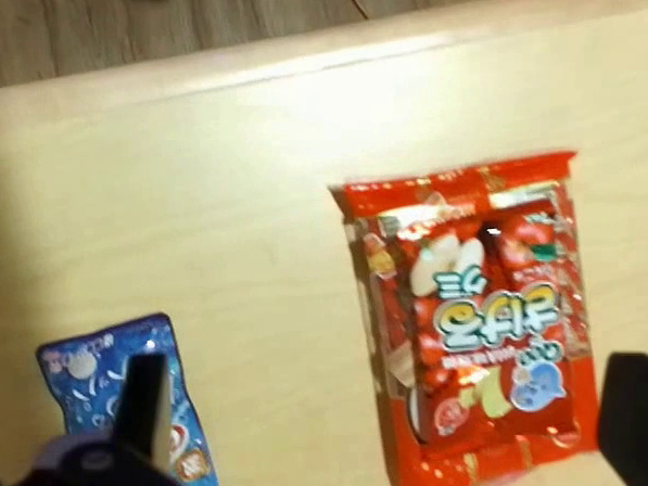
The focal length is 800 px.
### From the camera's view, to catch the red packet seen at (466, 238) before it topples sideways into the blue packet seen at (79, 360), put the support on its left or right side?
left

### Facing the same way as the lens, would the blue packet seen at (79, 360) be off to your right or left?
left

